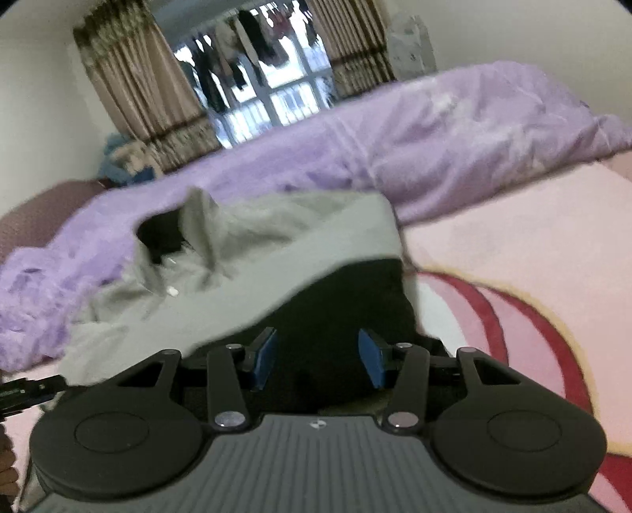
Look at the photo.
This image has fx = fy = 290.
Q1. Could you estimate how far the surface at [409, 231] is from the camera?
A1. Approx. 30.6 cm

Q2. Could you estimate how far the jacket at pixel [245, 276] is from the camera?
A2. Approx. 32.1 cm

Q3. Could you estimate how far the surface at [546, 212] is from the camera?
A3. Approx. 23.7 cm

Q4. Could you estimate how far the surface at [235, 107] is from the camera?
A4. Approx. 298.3 cm

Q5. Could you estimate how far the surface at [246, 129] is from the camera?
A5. Approx. 317.6 cm

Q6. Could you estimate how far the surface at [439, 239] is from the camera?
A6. Approx. 27.7 cm

